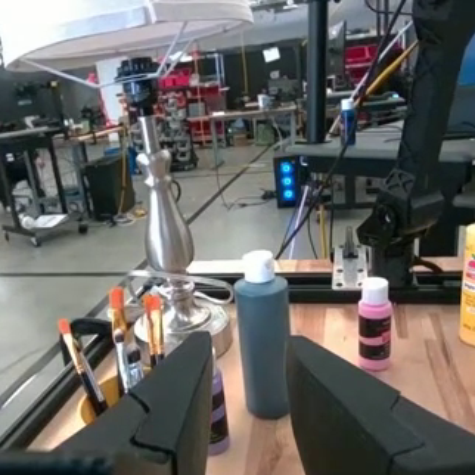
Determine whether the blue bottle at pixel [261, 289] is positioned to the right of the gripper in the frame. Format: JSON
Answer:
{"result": true}
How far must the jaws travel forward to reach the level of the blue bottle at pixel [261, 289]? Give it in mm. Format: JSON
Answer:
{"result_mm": 295}
